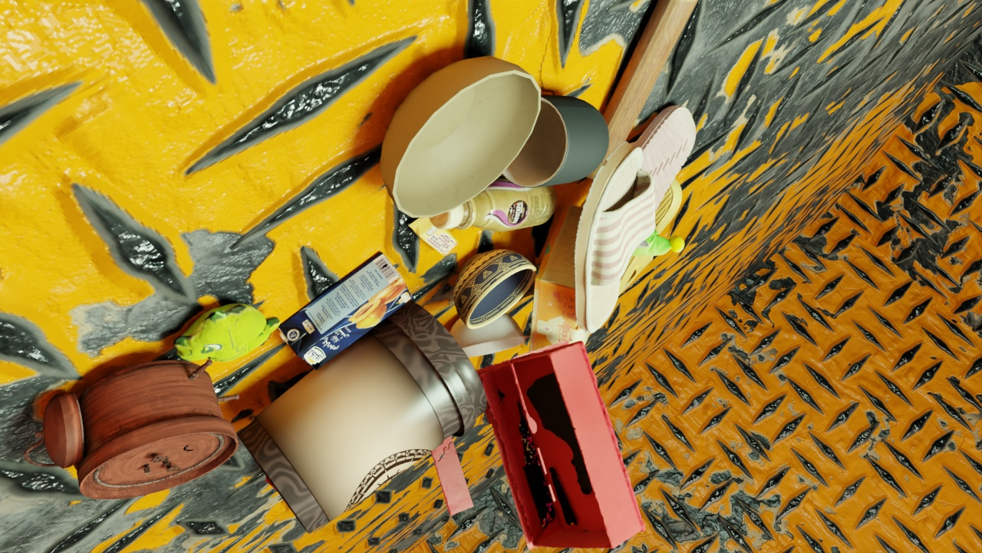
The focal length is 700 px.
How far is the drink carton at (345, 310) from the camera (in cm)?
72.3
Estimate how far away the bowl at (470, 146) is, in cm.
58.3
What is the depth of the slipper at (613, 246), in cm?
80.5
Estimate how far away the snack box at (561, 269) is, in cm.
97.5
